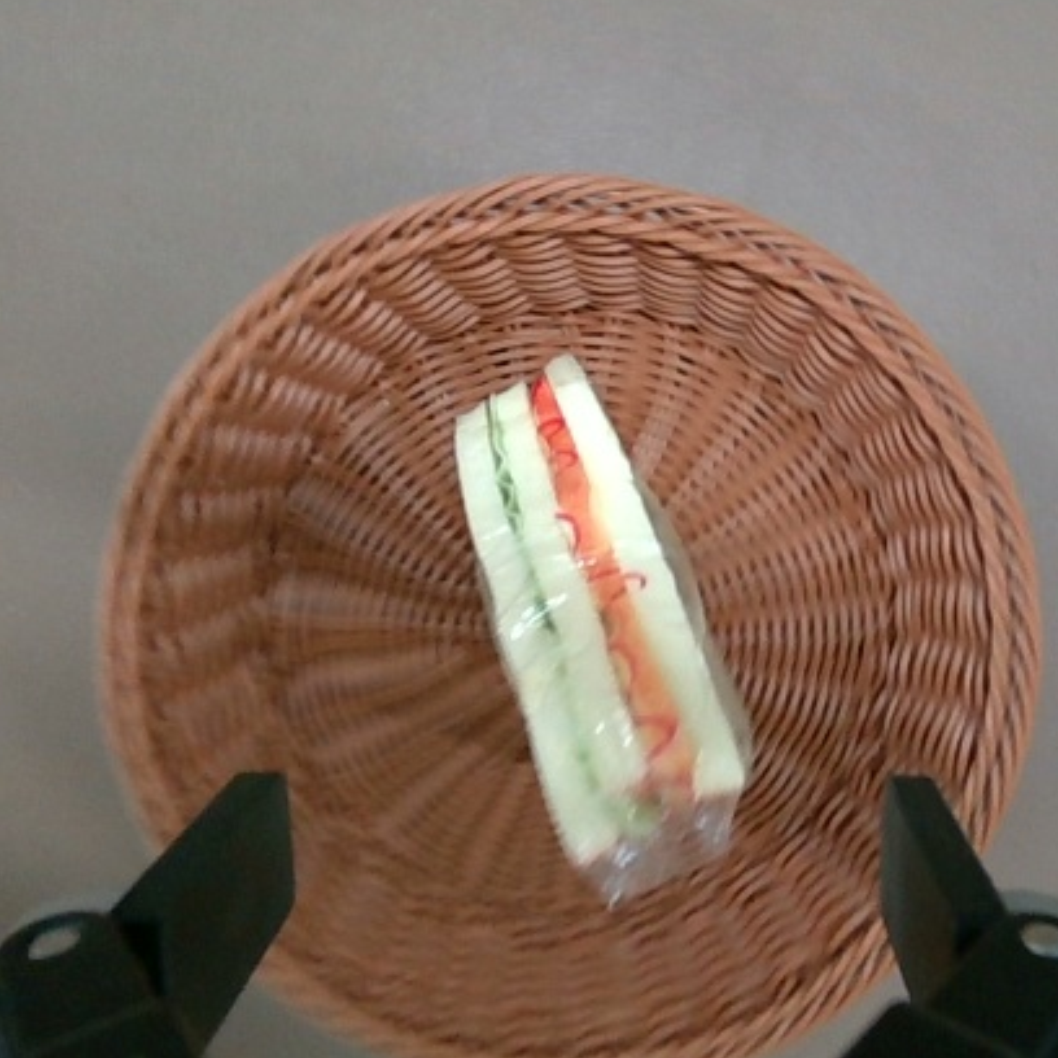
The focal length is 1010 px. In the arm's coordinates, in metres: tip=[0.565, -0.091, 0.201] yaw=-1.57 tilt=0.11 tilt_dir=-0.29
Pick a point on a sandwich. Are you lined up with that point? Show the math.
Sandwich: pixel (597, 626)
Spot straight below the gripper: (608, 649)
Error right in the image ≈ -0.003 m
Error up in the image ≈ 0.005 m
Image right, in the arm's axes = (cos(yaw), sin(yaw)) = (cos(-1.57), sin(-1.57)) = (0.001, -1.000)
Image up, in the arm's axes = (-sin(yaw), cos(yaw)) = (1.000, 0.001)
Move = error right · image right + error up · image up = -0.003 · (0.001, -1.000) + 0.005 · (1.000, 0.001) = (0.005, 0.003) m
New position = tip + move = (0.565, -0.091) + (0.005, 0.003) = (0.570, -0.088) m
Distance to move = √(0.005² + 0.003²) = 0.006 m
Lined up (within 0.02 m)? 0.006 < 0.02, so yes
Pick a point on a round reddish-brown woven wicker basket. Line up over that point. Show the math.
Round reddish-brown woven wicker basket: pixel (869, 457)
Spot straight below the gripper: (608, 649)
Error right in the image ≈ 0.087 m
Error up in the image ≈ 0.045 m
Image right, in the arm's axes = (cos(yaw), sin(yaw)) = (cos(-1.57), sin(-1.57)) = (0.001, -1.000)
Image up, in the arm's axes = (-sin(yaw), cos(yaw)) = (1.000, 0.001)
Move = error right · image right + error up · image up = 0.087 · (0.001, -1.000) + 0.045 · (1.000, 0.001) = (0.045, -0.087) m
New position = tip + move = (0.565, -0.091) + (0.045, -0.087) = (0.610, -0.178) m
Distance to move = √(0.045² + (-0.087)²) = 0.098 m
Already lined up (within 0.02 m)? 0.098 ≥ 0.02, so no
